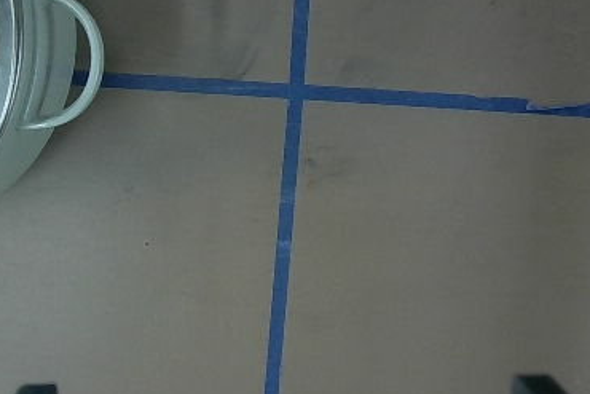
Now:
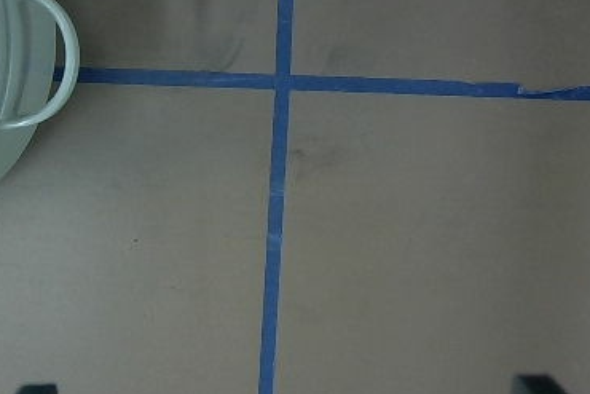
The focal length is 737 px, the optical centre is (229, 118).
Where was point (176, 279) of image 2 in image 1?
[185, 284]
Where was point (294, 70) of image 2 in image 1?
[307, 81]
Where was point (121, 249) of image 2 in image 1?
[132, 253]
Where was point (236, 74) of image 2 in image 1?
[251, 82]
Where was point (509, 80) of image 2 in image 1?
[518, 96]
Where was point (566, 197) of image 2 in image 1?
[572, 211]
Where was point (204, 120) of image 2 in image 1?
[218, 127]
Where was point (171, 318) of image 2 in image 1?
[179, 322]
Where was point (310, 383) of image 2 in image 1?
[315, 390]
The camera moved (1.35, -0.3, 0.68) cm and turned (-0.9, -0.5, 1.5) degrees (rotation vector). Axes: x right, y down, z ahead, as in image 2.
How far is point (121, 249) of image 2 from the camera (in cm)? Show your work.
Same point in image 1: (132, 253)
Lens distortion: small
With the camera's turn undone = (132, 253) rotated by (0.9, 0.5, -1.5) degrees = (142, 243)
Disparity in x = 142 - 121 = 21 px
Pixels from centre = 142 - 229 = -87 px
Depth = (focal length * move right - pixels from centre * move ahead) / disparity = (737 * 1.35 - (-87) * 0.68) / 21 = (994.95 - (-59.16)) / 21 = 1054.11 / 21 = 50.2 cm
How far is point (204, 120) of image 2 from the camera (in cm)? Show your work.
Same point in image 1: (218, 127)
Lens distortion: small
With the camera's turn undone = (218, 127) rotated by (0.9, 0.5, -1.5) degrees = (225, 116)
Disparity in x = 225 - 204 = 21 px
Pixels from centre = 225 - 229 = -4 px
Depth = (focal length * move right - pixels from centre * move ahead) / disparity = (737 * 1.35 - (-4) * 0.68) / 21 = (994.95 - (-2.72)) / 21 = 997.67 / 21 = 47.5 cm
